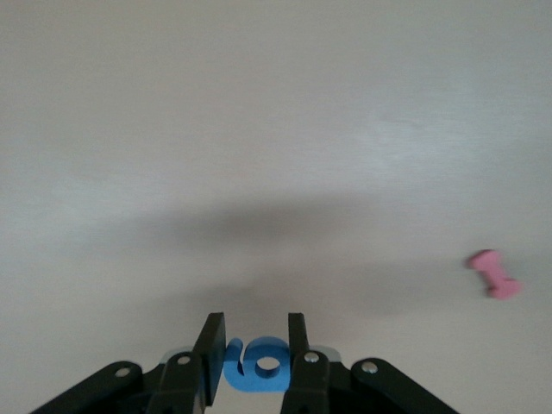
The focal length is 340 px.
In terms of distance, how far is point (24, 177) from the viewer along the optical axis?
26.6 cm

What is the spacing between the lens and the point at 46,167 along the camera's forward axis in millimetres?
262

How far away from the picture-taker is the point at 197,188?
24.5 cm

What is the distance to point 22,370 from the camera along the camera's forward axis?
28.0cm

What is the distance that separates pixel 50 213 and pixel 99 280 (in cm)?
6.7

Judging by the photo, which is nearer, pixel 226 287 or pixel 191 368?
pixel 191 368

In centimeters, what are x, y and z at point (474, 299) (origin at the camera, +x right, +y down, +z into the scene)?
(13.2, 6.1, 22.1)

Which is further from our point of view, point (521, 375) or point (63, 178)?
point (63, 178)

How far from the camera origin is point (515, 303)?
0.218 meters

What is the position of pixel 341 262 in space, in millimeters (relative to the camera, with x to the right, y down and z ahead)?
(45, 38, 233)

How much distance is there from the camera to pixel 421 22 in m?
0.214

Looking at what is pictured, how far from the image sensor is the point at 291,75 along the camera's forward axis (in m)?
0.229

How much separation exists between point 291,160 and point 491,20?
0.153 meters

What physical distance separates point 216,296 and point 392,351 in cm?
13.2

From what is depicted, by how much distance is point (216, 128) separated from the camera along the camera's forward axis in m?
0.240

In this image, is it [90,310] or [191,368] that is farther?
[90,310]

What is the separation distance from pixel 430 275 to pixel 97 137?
264 millimetres

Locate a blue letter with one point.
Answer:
(257, 365)
